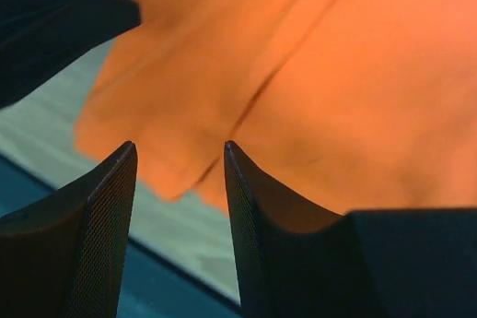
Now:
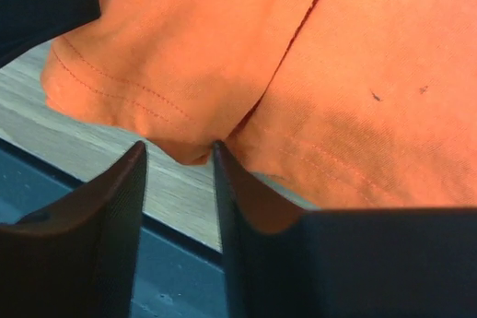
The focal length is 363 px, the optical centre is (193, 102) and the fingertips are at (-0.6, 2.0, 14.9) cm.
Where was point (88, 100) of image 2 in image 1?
[104, 149]
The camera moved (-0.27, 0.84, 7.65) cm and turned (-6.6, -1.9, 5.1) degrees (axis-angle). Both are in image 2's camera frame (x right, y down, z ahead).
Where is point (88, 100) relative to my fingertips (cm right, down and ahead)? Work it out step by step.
In image 1: (104, 149)
Lens distortion: small
With the camera's turn undone = (104, 149) rotated by (6.6, 1.9, -5.1) degrees = (120, 114)
Parallax in x = 120 - 88 = 32 px
Pixels from centre = 120 - 193 = -73 px
Depth = (focal length * move right - pixels from centre * move ahead) / parallax = (363 * (-0.27) - (-73) * 7.65) / 32 = (-98.01 - (-558.45)) / 32 = 460.44 / 32 = 14.4 cm
Right of the camera = (x - centre x) * depth / focal length = (88 - 193) * 14.4 / 363 = -4.2 cm
Down from the camera = (y - centre y) * depth / focal length = (100 - 102) * 14.4 / 363 = -0.1 cm
From the fingertips = (right, down, depth) - fingertips = (-4.2, -0.1, 14.4) - (-0.6, 2.0, 14.9) = (-3.6, -2.1, -0.5) cm
Between the fingers? maybe
